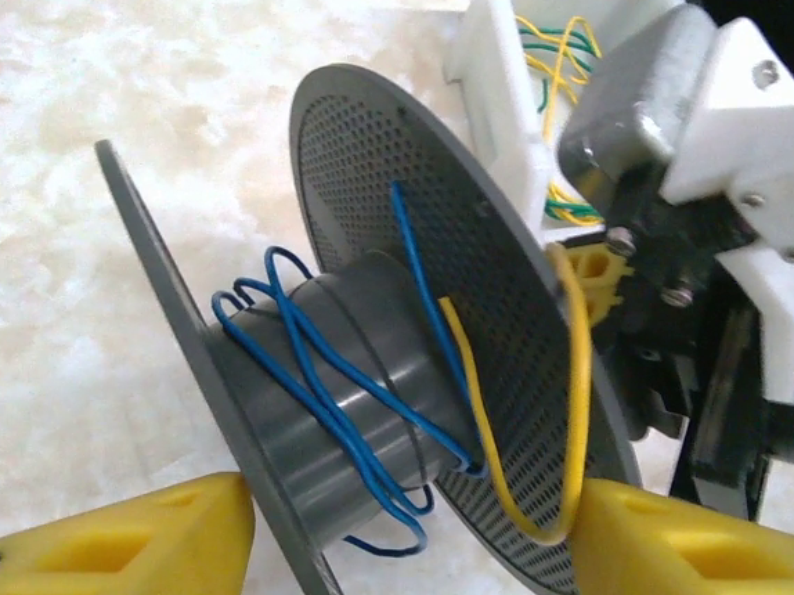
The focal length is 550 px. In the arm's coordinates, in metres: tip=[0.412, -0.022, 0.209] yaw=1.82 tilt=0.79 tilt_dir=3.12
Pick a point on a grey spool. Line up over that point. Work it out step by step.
Grey spool: at (346, 385)
Where the gripper would land: (368, 494)
Offset right in the image ≈ -0.008 m
Offset up in the image ≈ 0.025 m
Image right, in the arm's axes = (cos(yaw), sin(yaw)) = (cos(1.82), sin(1.82)) = (-0.247, 0.969)
Image up, in the arm's axes = (-sin(yaw), cos(yaw)) = (-0.969, -0.247)
Move = offset right × image right + offset up × image up = -0.008 × (-0.247, 0.969) + 0.025 × (-0.969, -0.247) = (-0.022, -0.014) m
Target = tip + move = (0.412, -0.022) + (-0.022, -0.014) = (0.390, -0.036) m
Length of the move = √((-0.022)² + (-0.014)²) = 0.026 m
Already lined up (within 0.02 m)? 0.026 ≥ 0.02, so no
